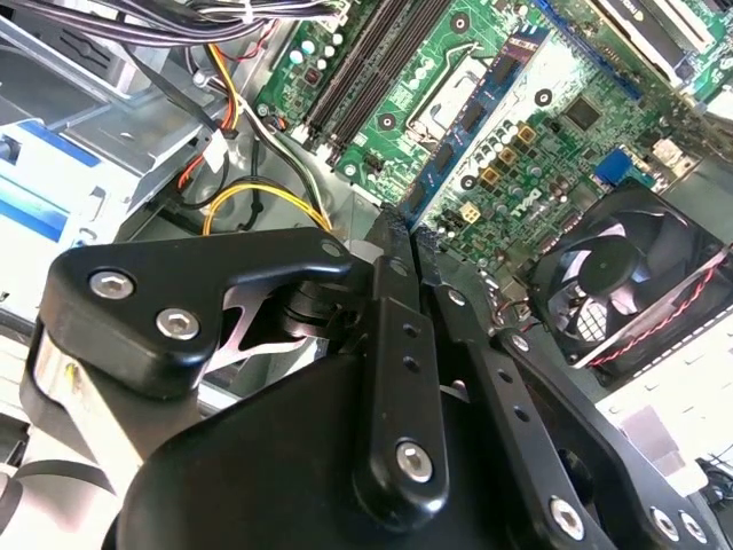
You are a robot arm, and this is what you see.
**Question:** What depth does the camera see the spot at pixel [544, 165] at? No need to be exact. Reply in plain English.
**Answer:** 33 centimetres or so.

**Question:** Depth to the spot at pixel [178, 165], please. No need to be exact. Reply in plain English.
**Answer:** Depth: 29 centimetres.

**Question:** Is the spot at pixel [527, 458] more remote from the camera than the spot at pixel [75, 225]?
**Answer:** no

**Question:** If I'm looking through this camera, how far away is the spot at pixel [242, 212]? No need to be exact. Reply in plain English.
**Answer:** It's about 36 centimetres away.

